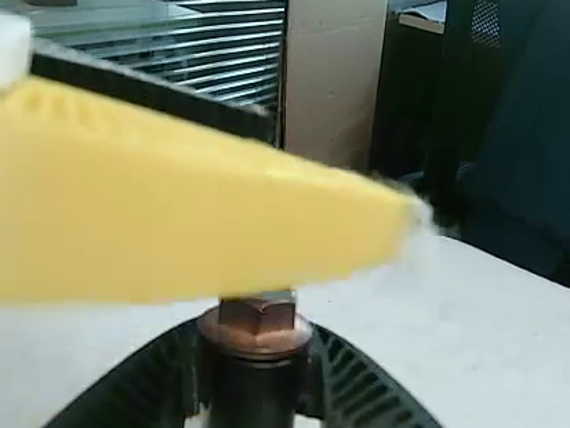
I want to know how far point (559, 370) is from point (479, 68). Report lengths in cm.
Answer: 28.8
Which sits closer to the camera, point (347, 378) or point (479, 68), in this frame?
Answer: point (347, 378)
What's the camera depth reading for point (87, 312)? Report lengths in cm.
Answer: 34.3
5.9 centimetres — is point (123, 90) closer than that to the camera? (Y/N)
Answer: N.
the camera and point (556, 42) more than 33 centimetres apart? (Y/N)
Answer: Y.
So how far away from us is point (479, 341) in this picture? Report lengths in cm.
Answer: 37.8
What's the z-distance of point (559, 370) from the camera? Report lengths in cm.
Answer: 36.7
